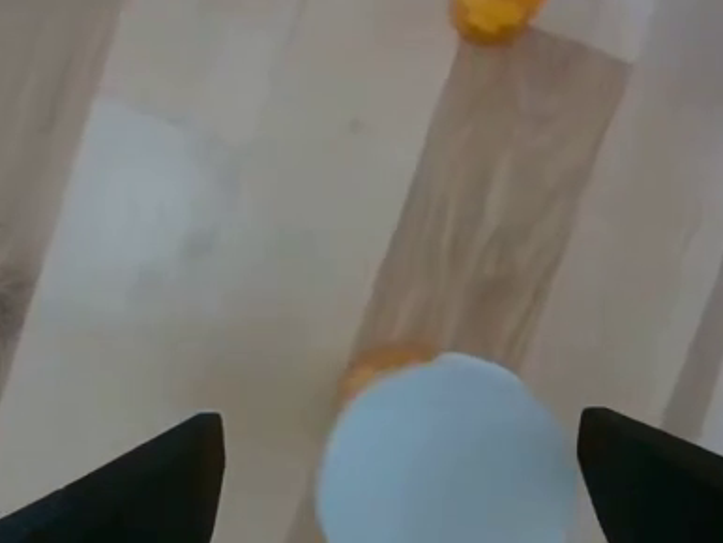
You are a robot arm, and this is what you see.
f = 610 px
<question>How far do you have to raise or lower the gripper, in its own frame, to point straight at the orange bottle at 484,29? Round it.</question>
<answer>Up by 8 centimetres</answer>
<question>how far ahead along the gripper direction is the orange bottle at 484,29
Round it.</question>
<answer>7 centimetres</answer>
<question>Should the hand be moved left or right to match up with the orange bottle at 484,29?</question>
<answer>Right</answer>
